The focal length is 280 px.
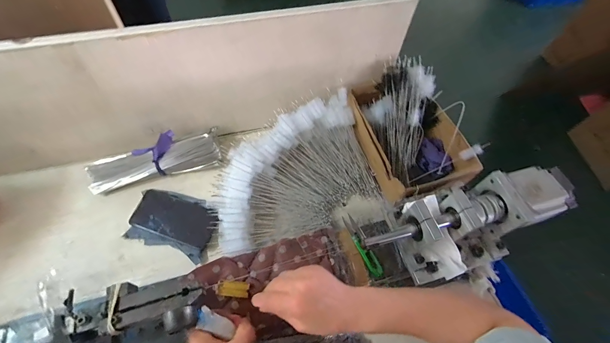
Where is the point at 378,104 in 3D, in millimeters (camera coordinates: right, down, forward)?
(172, -157, 656)

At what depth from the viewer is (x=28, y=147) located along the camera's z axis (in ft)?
1.811

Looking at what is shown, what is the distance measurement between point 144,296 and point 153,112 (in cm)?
36.6

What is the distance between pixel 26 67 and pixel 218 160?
1.075ft

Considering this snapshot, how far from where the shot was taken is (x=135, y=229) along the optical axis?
1.790 feet

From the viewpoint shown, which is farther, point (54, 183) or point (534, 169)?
point (54, 183)

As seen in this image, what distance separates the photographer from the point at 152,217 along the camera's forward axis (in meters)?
0.552

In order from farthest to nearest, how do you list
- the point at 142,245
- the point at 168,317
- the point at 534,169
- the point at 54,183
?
the point at 54,183 > the point at 142,245 > the point at 534,169 > the point at 168,317

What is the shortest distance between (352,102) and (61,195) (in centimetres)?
65.0

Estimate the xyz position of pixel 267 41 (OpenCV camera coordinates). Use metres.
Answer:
(-0.068, -0.236, 0.508)

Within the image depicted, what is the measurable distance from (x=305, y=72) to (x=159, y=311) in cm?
48.2

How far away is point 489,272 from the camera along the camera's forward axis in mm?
507

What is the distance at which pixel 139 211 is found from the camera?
22.03 inches

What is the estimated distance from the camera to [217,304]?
43.8 cm

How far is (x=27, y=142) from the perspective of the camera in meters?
0.544

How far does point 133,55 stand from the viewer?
0.469 m

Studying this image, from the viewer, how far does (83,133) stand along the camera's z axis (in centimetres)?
56.1

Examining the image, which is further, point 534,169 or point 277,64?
point 277,64

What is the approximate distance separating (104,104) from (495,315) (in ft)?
2.317

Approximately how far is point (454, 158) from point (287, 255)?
425 millimetres

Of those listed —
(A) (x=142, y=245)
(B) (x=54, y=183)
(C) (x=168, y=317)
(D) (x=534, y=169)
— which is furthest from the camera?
(B) (x=54, y=183)

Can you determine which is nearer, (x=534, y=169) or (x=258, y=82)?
(x=534, y=169)

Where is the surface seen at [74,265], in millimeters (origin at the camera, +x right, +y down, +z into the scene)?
(-416, 169, 507)
